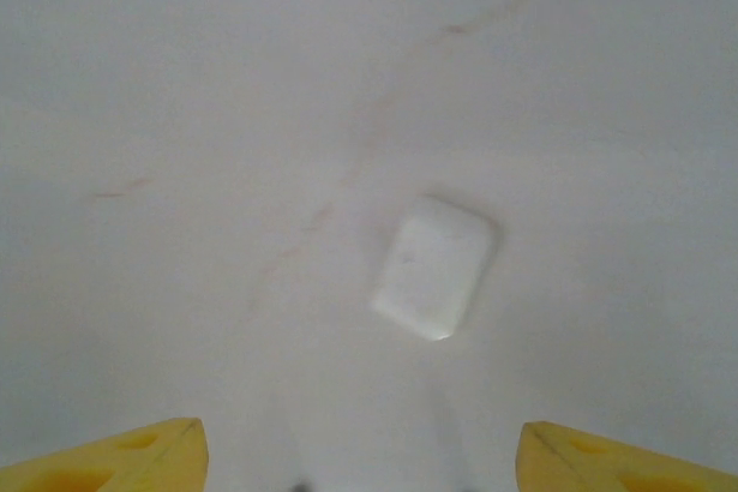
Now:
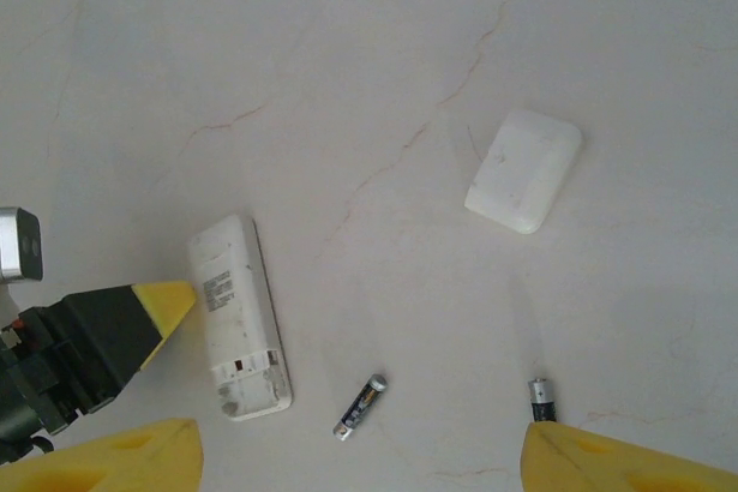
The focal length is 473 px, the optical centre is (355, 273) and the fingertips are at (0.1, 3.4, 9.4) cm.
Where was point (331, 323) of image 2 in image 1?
[245, 425]
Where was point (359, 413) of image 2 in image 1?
out of view
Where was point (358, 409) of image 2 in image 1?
out of view
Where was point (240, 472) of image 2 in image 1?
out of view
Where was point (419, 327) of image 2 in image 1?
[337, 435]
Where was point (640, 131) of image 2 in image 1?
[557, 228]
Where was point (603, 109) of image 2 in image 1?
[515, 200]
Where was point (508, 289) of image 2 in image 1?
[426, 401]
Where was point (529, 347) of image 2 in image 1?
[453, 467]
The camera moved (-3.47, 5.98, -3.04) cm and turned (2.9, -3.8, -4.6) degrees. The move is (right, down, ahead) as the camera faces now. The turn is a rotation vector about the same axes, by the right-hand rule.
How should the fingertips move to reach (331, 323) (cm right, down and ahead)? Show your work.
In image 1: (245, 425)
Lens distortion: small
With the camera's turn undone = (245, 425) rotated by (-2.9, 3.8, 4.6) degrees = (263, 441)
Disparity in y = 441 - 323 = 118 px
Pixels from centre = 441 - 273 = 168 px
Depth = (focal length × move down - pixels from centre × move ahead) / disparity = (473 × 5.98 - 168 × (-3.04)) / 118 = (2828.54 - (-510.72)) / 118 = 3339.26 / 118 = 28.3 cm
Right of the camera = (x - centre x) × depth / focal length = (331 - 355) × 28.3 / 473 = -1.4 cm
Down from the camera = (y - centre y) × depth / focal length = (323 - 273) × 28.3 / 473 = 3.0 cm
Offset = (right, down, depth) - fingertips = (-1.4, 3.0, 28.3) - (0.1, 3.4, 9.4) = (-1.5, -0.4, 18.9) cm
Between the fingers? no
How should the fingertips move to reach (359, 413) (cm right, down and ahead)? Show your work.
In image 1: out of view, so can't triangulate
Estimated depth ≈ 25.9 cm
Right of the camera = (x - centre x) × depth / focal length = (359 - 355) × 25.9 / 473 = 0.2 cm
Down from the camera = (y - centre y) × depth / focal length = (413 - 273) × 25.9 / 473 = 7.7 cm
Offset = (right, down, depth) - fingertips = (0.2, 7.7, 25.9) - (0.1, 3.4, 9.4) = (0.1, 4.3, 16.5) cm
Between the fingers? no
